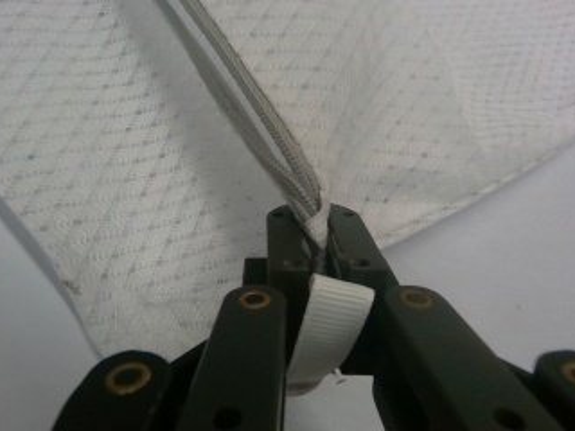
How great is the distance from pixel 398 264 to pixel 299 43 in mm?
99

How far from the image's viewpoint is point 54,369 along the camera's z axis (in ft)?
0.364

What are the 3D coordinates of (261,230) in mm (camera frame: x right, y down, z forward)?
(-8, 4, 115)

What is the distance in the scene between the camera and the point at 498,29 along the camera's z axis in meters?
0.198

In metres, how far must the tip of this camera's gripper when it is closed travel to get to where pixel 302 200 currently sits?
0.019

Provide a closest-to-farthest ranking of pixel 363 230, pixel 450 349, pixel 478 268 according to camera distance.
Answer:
pixel 450 349 < pixel 363 230 < pixel 478 268

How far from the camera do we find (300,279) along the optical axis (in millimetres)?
76

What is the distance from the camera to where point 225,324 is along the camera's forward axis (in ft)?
0.208

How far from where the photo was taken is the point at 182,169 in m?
0.121

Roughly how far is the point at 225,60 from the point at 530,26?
171mm

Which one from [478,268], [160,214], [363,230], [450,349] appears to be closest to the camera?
[450,349]

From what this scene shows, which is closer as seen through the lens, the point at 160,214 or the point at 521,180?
the point at 160,214

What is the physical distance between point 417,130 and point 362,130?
0.023 metres

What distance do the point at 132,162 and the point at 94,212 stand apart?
0.069ft

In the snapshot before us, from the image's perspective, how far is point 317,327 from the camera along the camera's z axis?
7.3 cm

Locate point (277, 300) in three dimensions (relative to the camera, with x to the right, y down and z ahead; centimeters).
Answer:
(-0.2, 1.5, 7.0)

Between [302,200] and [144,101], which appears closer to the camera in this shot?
[302,200]

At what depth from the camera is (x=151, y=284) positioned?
0.098m

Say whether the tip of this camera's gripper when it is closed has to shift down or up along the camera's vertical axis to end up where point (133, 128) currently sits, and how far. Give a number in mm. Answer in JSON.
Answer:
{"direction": "up", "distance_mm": 35}

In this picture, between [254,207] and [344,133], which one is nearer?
[254,207]

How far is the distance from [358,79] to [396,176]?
48 millimetres

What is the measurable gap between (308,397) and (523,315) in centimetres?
8.0

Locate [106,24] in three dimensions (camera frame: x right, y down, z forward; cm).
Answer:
(-7.1, -7.6, 15.1)

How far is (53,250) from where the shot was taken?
0.392 ft

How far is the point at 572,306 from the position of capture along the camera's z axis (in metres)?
0.140

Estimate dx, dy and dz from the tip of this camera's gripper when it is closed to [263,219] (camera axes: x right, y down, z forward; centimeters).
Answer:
(-1.3, -0.5, 0.4)

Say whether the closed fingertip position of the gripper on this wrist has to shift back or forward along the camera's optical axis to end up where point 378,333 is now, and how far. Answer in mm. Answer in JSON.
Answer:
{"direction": "back", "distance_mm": 40}
